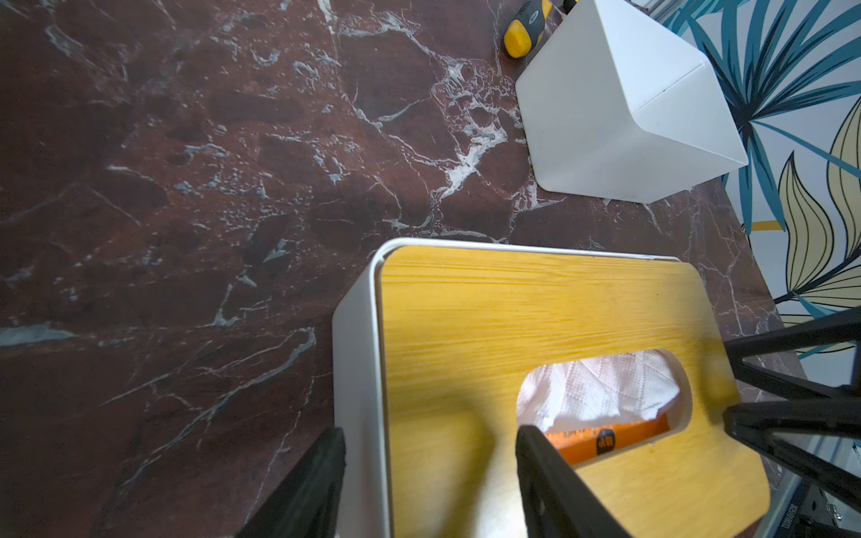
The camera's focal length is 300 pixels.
(1) How far is the yellow wooden lid near 489,316 beyond where the jaws currently end, along the gripper axis, in cm? Just the number.
Solution: 3.1
(2) The yellow wooden lid near 489,316: lateral and vertical shift needed to align the TCP, in cm? Just the number. Count right and up as positive.
Solution: +2.2, +2.2
